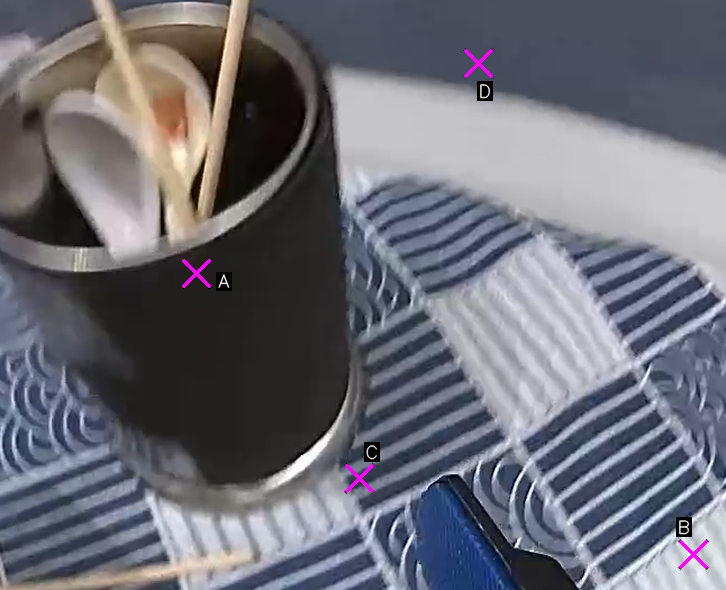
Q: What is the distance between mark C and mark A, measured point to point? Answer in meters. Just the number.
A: 0.155
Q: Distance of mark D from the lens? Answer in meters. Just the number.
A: 0.373
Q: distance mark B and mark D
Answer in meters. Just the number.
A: 0.271
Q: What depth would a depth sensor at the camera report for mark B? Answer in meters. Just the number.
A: 0.259
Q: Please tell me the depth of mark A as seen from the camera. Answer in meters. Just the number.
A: 0.153
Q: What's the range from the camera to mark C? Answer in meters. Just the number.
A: 0.280
